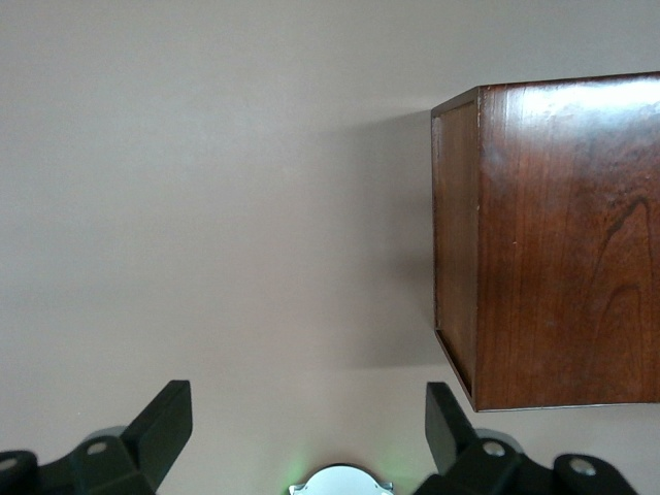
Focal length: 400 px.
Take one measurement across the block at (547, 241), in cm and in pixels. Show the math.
Actual size ≈ 33.9 cm
Edges: (545, 82), (551, 405)
Apparent size = √((551 − 545)² + (405 − 82)²) = 323 px
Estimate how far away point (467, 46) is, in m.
0.550
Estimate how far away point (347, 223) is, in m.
0.613
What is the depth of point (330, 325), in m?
0.654
